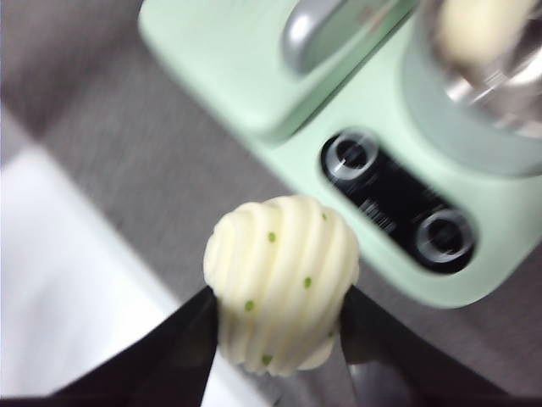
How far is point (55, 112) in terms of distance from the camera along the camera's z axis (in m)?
0.41

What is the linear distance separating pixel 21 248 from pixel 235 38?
0.30 m

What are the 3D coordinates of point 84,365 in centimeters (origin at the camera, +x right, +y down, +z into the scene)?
(-17.8, 15.0, 35.4)

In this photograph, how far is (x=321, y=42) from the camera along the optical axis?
275mm

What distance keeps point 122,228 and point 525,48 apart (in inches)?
13.98

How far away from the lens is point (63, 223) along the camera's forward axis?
38.5 centimetres

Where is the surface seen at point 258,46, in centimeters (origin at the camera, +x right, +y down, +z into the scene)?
(-1.4, -11.6, 28.5)

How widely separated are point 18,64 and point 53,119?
0.292 feet

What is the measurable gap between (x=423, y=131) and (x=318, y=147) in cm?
7.7

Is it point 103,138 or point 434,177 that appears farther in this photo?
point 103,138

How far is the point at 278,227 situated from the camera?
0.372ft

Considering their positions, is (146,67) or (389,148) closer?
(389,148)

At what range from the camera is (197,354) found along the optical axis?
0.318ft

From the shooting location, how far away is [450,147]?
26.0 cm

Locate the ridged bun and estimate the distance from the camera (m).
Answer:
(281,282), 0.109 m

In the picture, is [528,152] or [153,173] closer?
[528,152]

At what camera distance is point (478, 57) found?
24.2cm

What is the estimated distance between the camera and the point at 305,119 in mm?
301
